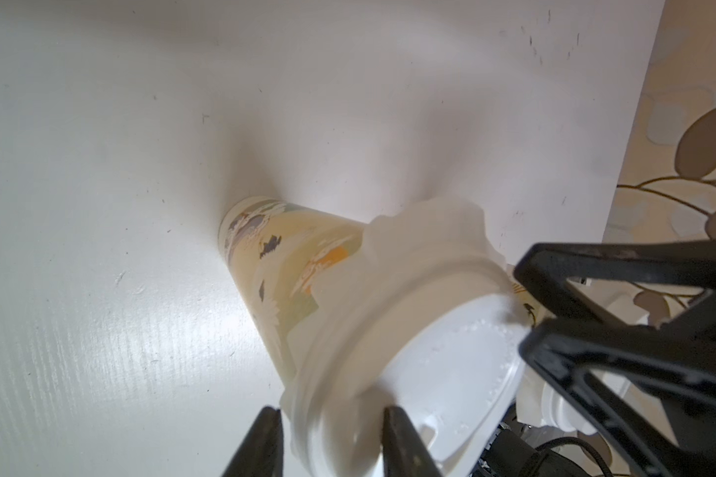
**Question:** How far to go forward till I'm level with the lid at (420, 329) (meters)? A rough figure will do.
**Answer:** approx. 0.01 m

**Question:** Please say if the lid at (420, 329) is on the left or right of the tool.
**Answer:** right

